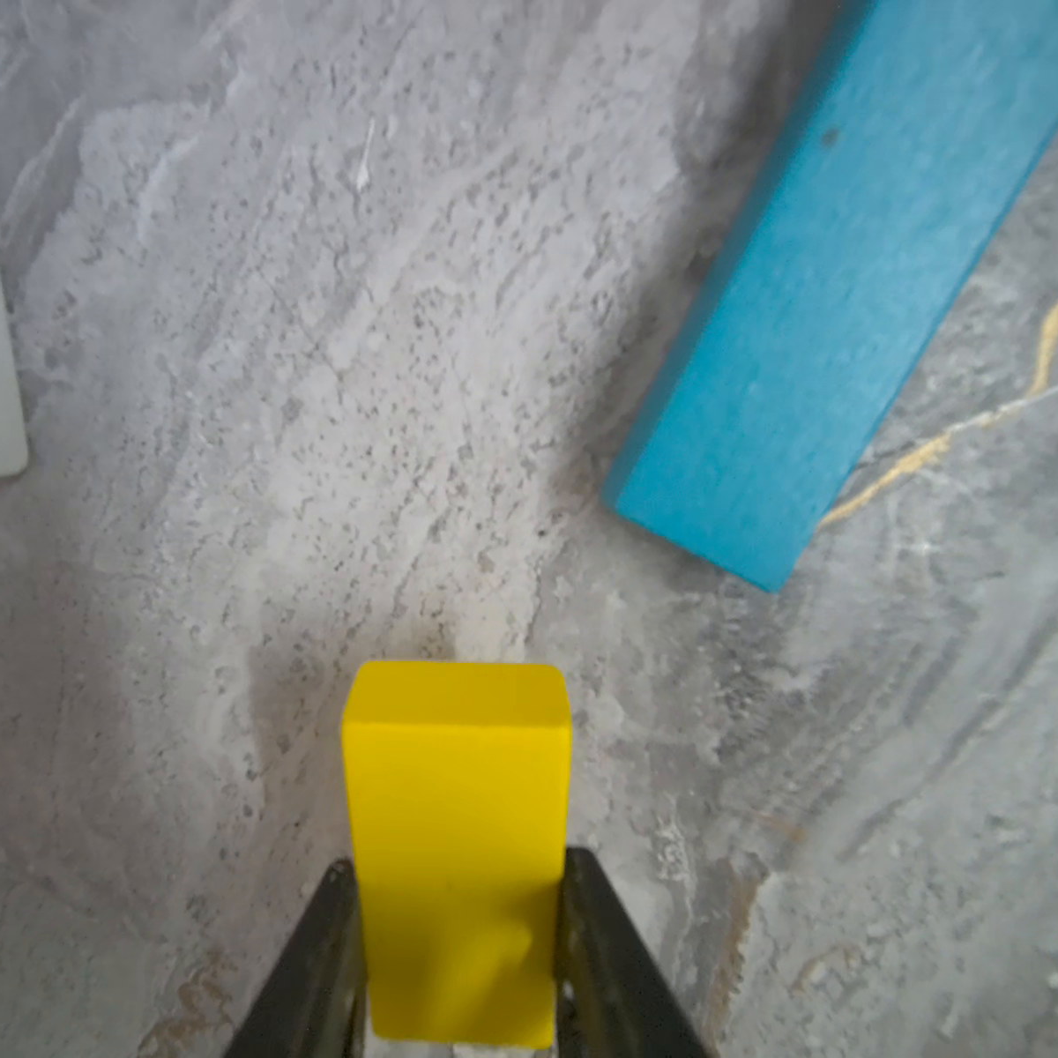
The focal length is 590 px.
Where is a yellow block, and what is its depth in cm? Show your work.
Location: (459, 736)
Endpoints: (354, 851), (563, 857)
Size in pixels = √((563 - 354)² + (857 - 851)²) = 209 px
Physical size ≈ 2.9 cm
Distance = focal length × physical size / size in pixels = 590 × 2.9 / 209 = 8.2 cm
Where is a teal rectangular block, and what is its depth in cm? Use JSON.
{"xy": [929, 112], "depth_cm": 7.7}
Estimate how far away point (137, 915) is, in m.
0.133
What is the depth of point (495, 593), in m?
0.109
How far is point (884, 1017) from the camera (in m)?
0.124
